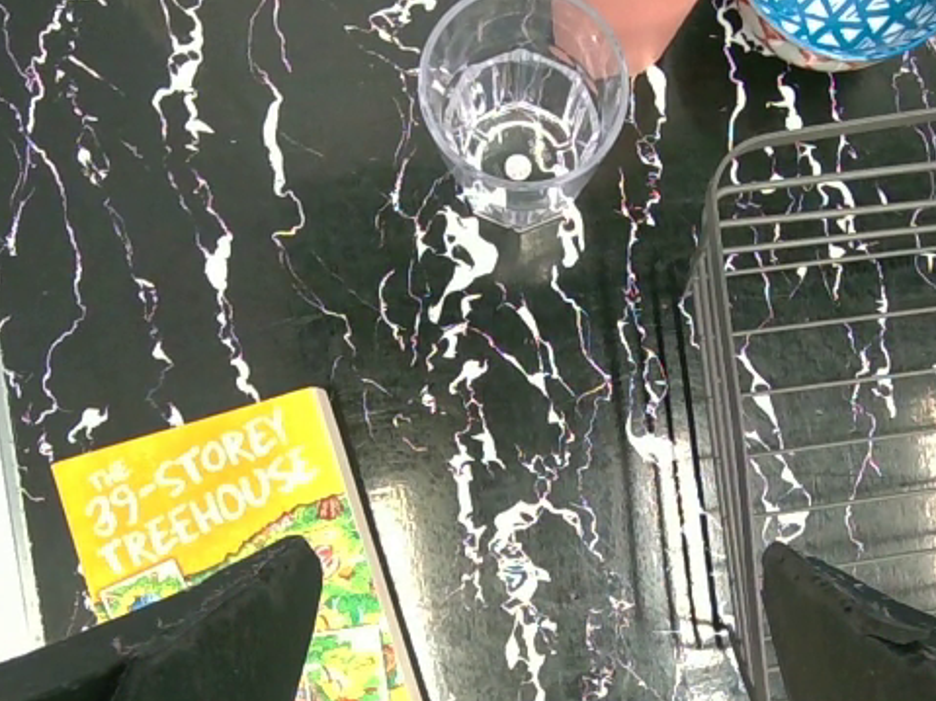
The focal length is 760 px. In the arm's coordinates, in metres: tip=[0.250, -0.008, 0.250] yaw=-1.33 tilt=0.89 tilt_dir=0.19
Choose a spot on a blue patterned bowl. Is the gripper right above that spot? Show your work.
Blue patterned bowl: at (845, 16)
Going straight down, the gripper lands at: (518, 499)
Error right in the image: about 0.161 m
Error up in the image: about 0.247 m
Image right, in the arm's axes = (cos(yaw), sin(yaw)) = (cos(-1.33), sin(-1.33)) = (0.238, -0.971)
Image up, in the arm's axes = (-sin(yaw), cos(yaw)) = (0.971, 0.238)
Move = error right * image right + error up * image up = 0.161 * (0.238, -0.971) + 0.247 * (0.971, 0.238) = (0.278, -0.098) m
New position = tip + move = (0.250, -0.008) + (0.278, -0.098) = (0.528, -0.106) m
Distance to move = sqrt(0.278^2 + (-0.098)^2) = 0.295 m
Lined up (within 0.02 m)? 0.295 >= 0.02, so no
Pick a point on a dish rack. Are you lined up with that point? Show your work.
Dish rack: at (935, 289)
Going straight down, the gripper lands at: (518, 499)
Error right in the image: about 0.220 m
Error up in the image: about 0.113 m
Image right, in the arm's axes = (cos(yaw), sin(yaw)) = (cos(-1.33), sin(-1.33)) = (0.238, -0.971)
Image up, in the arm's axes = (-sin(yaw), cos(yaw)) = (0.971, 0.238)
Move = error right * image right + error up * image up = 0.220 * (0.238, -0.971) + 0.113 * (0.971, 0.238) = (0.162, -0.187) m
New position = tip + move = (0.250, -0.008) + (0.162, -0.187) = (0.412, -0.195) m
Distance to move = sqrt(0.162^2 + (-0.187)^2) = 0.247 m
Lined up (within 0.02 m)? 0.247 >= 0.02, so no
